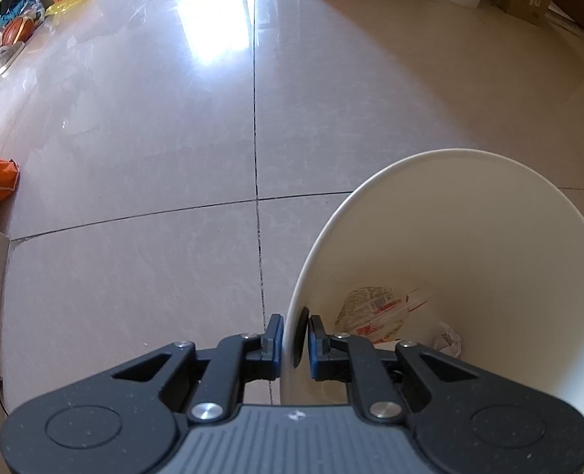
**Tell me how far into the scene the tiled floor @ (137, 160) sits, measured from the camera.
(A) 0.13 m
(B) 0.25 m
(C) 1.04 m
(D) 0.51 m**
D

**What's the front-to-back distance from pixel (52, 233) to pixel (187, 53), relative to the camera?
(A) 0.08 m
(B) 0.16 m**
B

**What's the range from the camera to pixel (273, 9)?
(A) 0.70 m
(B) 0.35 m
(C) 0.18 m
(D) 0.09 m**
A

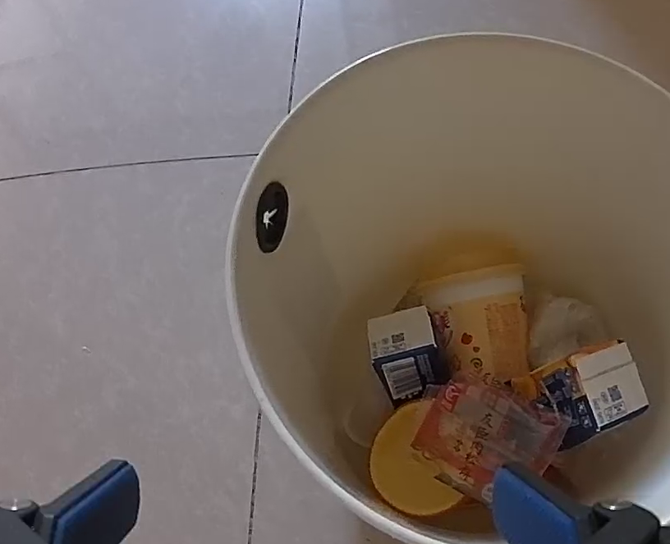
**Tell me how far into the scene the yellow lid @ (401, 463) sits, measured from the camera.
(A) 0.78 m
(B) 0.41 m**
B

**What's the front-to-back distance from pixel (579, 150) to pixel (182, 45), relative to the camera?
(A) 1.31 m
(B) 0.71 m
(C) 2.42 m
(D) 0.38 m**
D

**What's the range from the camera to pixel (2, 436)?
(A) 0.32 m
(B) 0.52 m**
B

